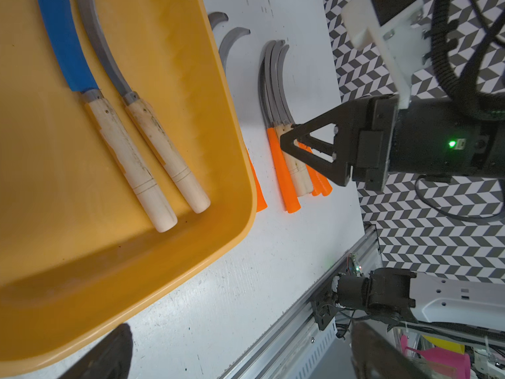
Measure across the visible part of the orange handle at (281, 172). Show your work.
Physical size ≈ 14.4 cm
Opposite edges: (267, 129), (294, 211)
Size in the image = √((294 − 267)² + (211 − 129)²) = 86 px
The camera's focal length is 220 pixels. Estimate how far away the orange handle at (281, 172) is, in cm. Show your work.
Distance = focal length × physical size / size in the image = 220 × 14.4 / 86 = 36.8 cm
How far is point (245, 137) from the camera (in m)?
0.356
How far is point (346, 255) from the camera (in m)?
0.544
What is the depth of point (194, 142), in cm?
27.4
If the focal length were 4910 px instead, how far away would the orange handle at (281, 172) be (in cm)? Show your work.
Distance = focal length × physical size / size in the image = 4910 × 14.4 / 86 = 822.1 cm
